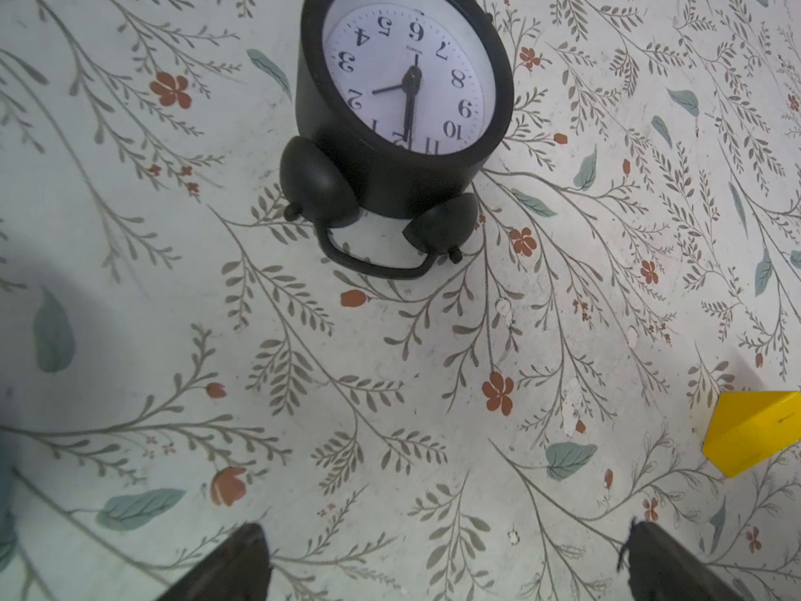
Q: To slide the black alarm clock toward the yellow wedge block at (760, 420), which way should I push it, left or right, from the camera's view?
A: right
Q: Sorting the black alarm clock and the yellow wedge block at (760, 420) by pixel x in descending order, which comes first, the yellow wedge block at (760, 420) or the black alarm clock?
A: the yellow wedge block
